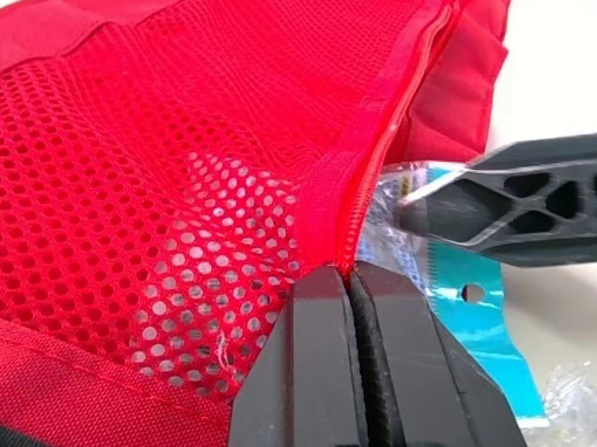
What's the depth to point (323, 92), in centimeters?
About 17.9cm.

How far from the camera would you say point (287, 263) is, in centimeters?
About 11.7cm.

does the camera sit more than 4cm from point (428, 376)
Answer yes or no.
Yes.

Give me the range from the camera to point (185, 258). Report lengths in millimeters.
About 112mm.

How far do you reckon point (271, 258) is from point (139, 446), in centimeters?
About 4.6cm.

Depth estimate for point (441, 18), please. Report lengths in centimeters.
About 22.5cm.

